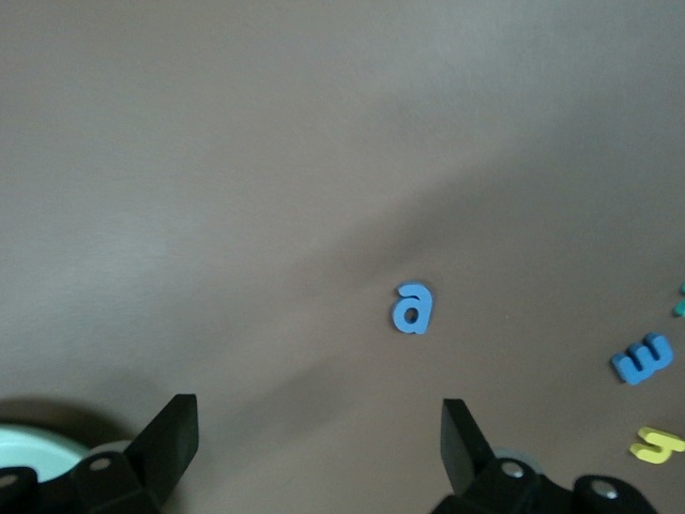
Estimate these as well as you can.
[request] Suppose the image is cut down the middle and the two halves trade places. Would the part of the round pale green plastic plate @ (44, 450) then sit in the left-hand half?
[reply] No.
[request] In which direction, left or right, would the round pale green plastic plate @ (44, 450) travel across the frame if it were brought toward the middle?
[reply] Right.
